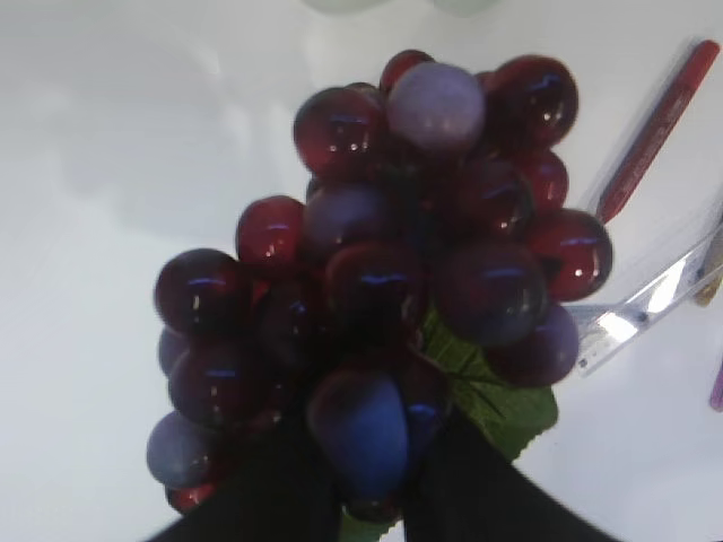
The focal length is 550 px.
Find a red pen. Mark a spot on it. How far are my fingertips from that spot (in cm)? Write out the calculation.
Where the fingertips would meet: at (372, 398), depth ~ 12.0 cm
Red pen: at (661, 125), depth ~ 34.2 cm
Forward = object depth - fingertip depth = 34.2 - 12.0 = 22.2 cm
Right of the fingertips ~ 18.0 cm
Down from the fingertips ~ -10.9 cm
Distance = sqrt(forward**2 + right**2 + down**2) = sqrt(22.2**2 + 18.0**2 + (-10.9)**2) = 30.6 cm
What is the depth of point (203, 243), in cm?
29.7
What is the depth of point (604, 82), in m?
0.339
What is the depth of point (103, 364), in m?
0.295
